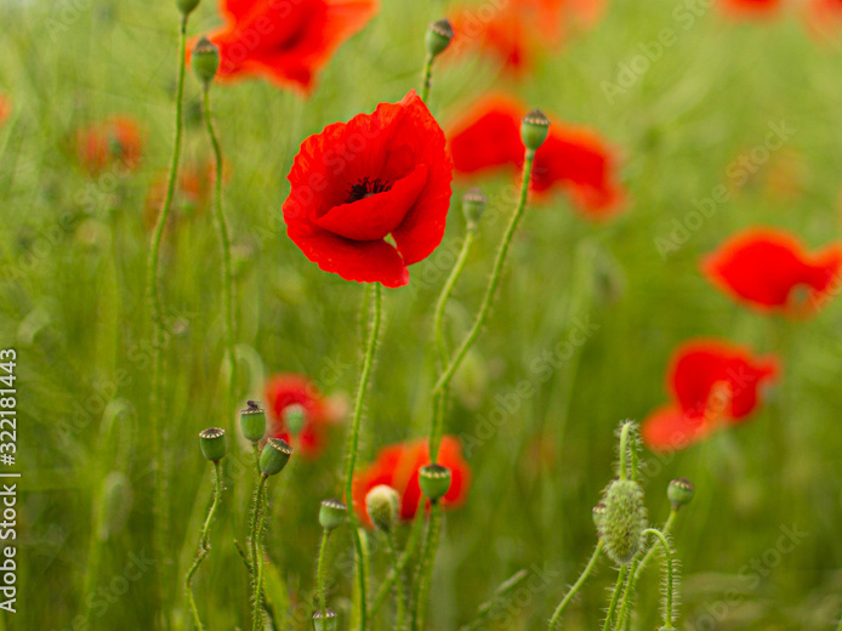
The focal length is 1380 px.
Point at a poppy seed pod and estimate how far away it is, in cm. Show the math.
Pixel: (624, 519)
Opposite edges: (621, 563), (625, 479)
Span in pixels = sqrt((625 - 621)^2 + (563 - 479)^2) = 84 px
Real span ≈ 2.6 cm
Depth = focal length * real span / span in pixels = 1380 * 2.6 / 84 = 42.7 cm
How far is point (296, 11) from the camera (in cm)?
56.2
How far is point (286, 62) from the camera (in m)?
0.551
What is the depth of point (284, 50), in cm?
56.5
